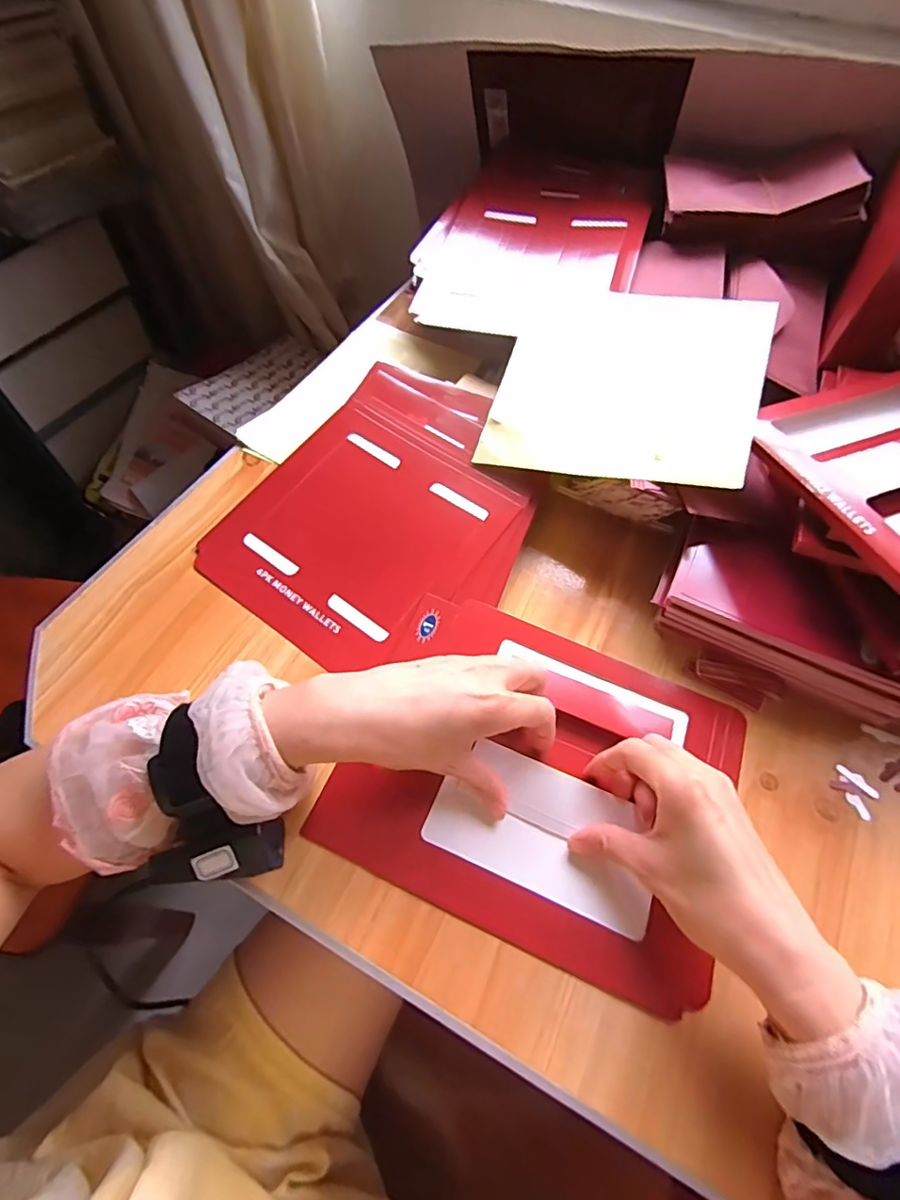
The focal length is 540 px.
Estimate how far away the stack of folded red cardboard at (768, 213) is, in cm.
55.5
